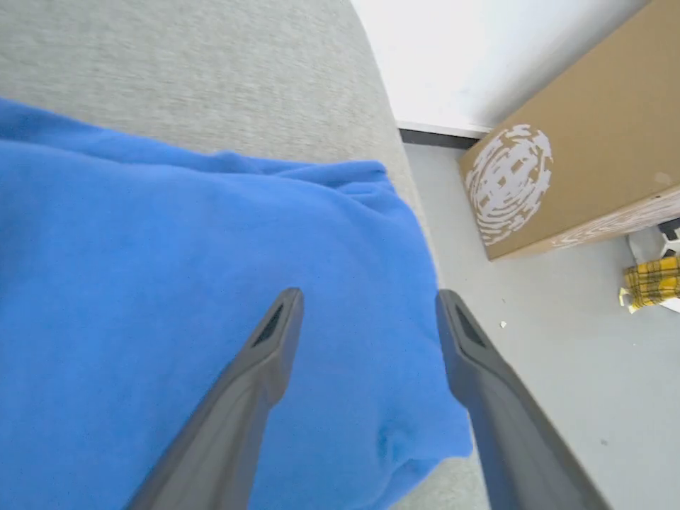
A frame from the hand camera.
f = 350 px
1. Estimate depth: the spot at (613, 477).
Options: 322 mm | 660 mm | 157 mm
660 mm
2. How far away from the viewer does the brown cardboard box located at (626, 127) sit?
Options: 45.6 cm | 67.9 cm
45.6 cm
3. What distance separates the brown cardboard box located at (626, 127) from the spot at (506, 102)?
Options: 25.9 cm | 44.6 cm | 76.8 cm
25.9 cm
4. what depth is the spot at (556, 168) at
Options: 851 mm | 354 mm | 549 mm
549 mm
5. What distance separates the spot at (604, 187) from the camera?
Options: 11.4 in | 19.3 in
19.3 in
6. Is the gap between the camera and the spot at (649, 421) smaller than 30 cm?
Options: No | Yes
No
